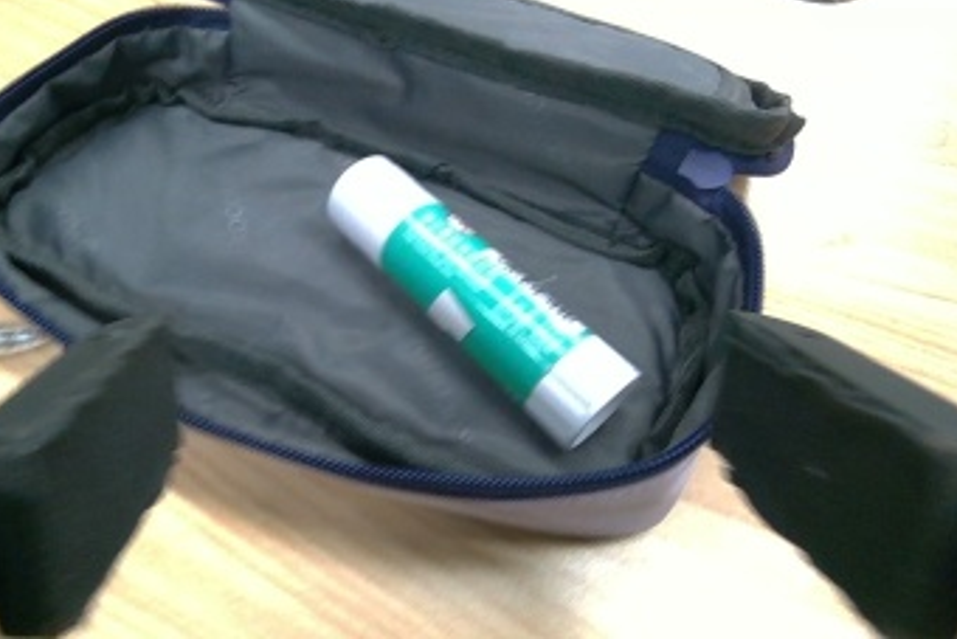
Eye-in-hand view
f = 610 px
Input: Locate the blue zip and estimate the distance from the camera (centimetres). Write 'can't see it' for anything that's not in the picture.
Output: [218, 246], 18.9 cm
